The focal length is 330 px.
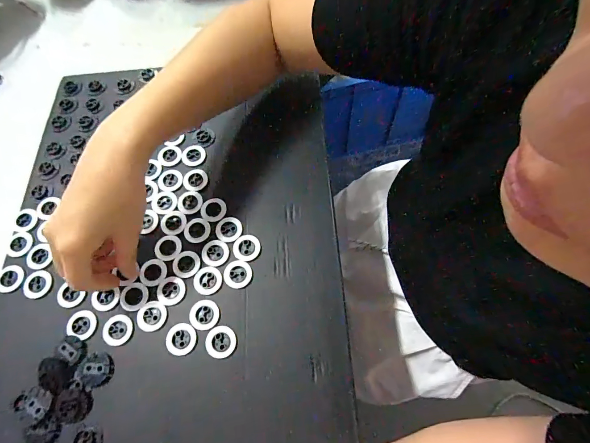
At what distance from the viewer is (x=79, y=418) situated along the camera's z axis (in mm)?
285

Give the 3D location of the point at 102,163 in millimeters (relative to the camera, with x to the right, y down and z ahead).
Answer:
(-153, -46, 259)

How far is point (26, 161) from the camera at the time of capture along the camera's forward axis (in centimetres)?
39.6

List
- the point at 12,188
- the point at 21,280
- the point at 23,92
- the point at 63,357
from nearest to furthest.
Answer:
the point at 63,357 < the point at 21,280 < the point at 12,188 < the point at 23,92

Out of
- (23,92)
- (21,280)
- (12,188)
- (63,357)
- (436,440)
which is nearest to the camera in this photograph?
(436,440)

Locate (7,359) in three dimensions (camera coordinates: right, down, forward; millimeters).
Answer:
(-273, 131, 310)

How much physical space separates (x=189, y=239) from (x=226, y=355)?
0.126 metres

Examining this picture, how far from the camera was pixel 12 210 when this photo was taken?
0.373 metres

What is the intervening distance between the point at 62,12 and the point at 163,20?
0.154 m

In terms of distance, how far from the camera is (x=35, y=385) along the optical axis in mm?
296

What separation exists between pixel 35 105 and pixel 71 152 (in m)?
0.110

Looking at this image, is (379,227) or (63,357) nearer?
(63,357)

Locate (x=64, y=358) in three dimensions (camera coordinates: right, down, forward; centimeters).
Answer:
(-21.7, 12.9, 30.6)

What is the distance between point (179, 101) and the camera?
303mm

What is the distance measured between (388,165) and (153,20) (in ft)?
1.498

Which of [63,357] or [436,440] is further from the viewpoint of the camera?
[63,357]

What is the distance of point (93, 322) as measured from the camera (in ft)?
1.052

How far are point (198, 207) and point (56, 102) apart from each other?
0.849 ft

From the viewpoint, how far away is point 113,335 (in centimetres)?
31.4

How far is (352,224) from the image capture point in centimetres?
56.9

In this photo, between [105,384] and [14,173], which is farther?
[14,173]

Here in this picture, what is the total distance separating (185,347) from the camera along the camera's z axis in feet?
1.012

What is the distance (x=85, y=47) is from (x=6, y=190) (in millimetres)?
242
